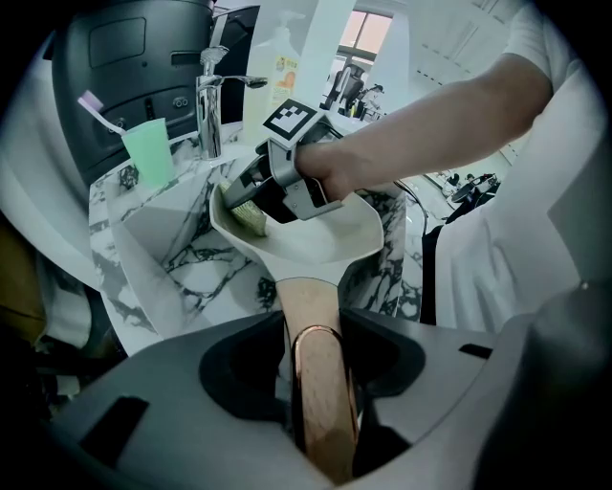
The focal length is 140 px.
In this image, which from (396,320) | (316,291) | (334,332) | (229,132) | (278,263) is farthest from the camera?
(229,132)

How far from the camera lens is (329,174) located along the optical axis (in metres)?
0.17

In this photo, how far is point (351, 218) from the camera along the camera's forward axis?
0.33 meters

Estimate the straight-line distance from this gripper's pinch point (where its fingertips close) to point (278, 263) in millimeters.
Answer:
55

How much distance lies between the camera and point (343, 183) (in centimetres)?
16.9

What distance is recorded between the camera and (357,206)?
31.7 centimetres

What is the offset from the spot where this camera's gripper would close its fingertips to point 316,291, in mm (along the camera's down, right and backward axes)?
(-14, -1, -3)

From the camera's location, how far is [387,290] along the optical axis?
134 mm

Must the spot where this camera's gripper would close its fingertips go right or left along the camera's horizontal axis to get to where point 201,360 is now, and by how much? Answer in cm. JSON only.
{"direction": "left", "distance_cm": 4.3}

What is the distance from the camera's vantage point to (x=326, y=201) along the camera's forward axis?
0.584 ft

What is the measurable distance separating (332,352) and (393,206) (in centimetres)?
32.0

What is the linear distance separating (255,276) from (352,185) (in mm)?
221

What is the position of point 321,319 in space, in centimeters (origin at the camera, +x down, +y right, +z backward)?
(5.5, 1.1, -9.6)

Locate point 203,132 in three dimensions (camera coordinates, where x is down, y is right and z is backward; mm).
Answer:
(-193, -182, -185)

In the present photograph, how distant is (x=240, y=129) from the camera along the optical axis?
28.3 cm

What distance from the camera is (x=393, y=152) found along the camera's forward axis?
135 mm

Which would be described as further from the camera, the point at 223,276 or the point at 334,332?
the point at 223,276

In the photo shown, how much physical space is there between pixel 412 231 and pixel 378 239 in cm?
6.2

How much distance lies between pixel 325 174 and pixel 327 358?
18.1 centimetres

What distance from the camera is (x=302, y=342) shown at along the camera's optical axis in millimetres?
79

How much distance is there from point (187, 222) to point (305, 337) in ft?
0.94

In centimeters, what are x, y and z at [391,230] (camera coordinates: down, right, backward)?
(-2.1, 14.3, -22.5)

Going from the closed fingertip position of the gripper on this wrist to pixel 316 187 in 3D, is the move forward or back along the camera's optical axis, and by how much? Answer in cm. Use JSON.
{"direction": "forward", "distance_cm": 6.7}

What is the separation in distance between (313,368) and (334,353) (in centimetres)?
1.6

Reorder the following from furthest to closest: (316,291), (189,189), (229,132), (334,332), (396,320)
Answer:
(229,132)
(189,189)
(316,291)
(334,332)
(396,320)

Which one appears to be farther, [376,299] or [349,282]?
[349,282]

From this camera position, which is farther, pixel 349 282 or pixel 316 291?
pixel 349 282
